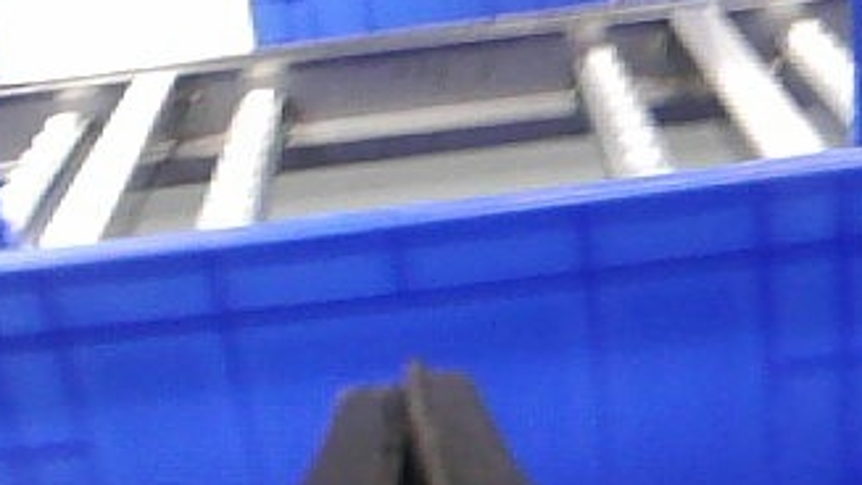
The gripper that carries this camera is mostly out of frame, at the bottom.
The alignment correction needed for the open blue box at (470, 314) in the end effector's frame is 3.0 centimeters to the right and 16.1 centimeters down.
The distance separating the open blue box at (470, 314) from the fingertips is 36.0 centimeters.
